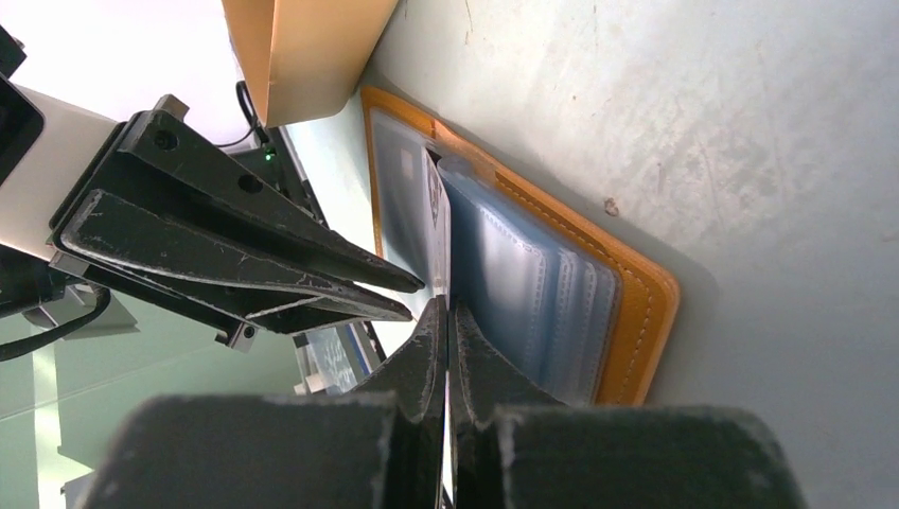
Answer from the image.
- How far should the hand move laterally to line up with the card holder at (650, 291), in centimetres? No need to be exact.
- Just about 4 centimeters to the right.
